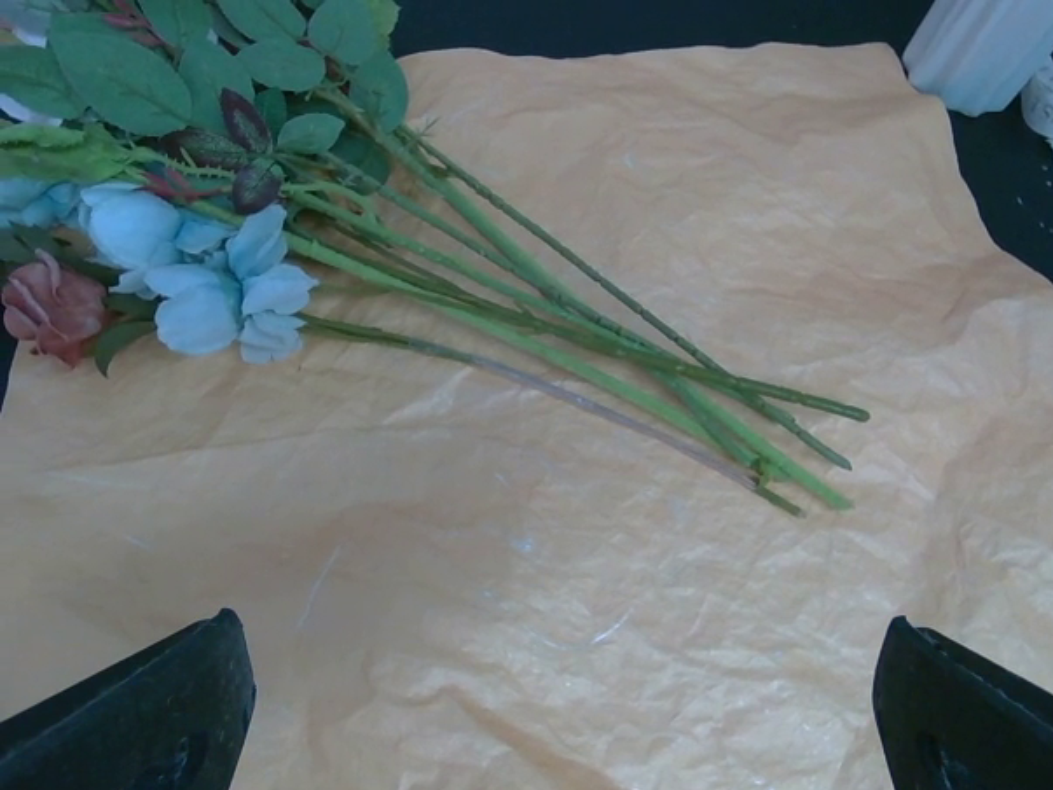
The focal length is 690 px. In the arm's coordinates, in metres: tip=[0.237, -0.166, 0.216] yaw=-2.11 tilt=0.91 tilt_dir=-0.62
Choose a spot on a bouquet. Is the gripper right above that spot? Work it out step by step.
Bouquet: at (212, 158)
Spot straight below the gripper: (516, 730)
Error right in the picture ~ -0.148 m
Error up in the picture ~ 0.228 m
Picture right, in the arm's axes = (cos(yaw), sin(yaw)) = (cos(-2.11), sin(-2.11)) = (-0.513, -0.858)
Picture up, in the arm's axes = (-sin(yaw), cos(yaw)) = (0.858, -0.513)
Move = error right * picture right + error up * picture up = -0.148 * (-0.513, -0.858) + 0.228 * (0.858, -0.513) = (0.272, 0.010) m
Goal = tip + move = (0.237, -0.166) + (0.272, 0.010) = (0.509, -0.156) m
Distance to move = sqrt(0.272**2 + 0.010**2) = 0.272 m
Lined up (within 0.02 m)? 0.272 >= 0.02, so no
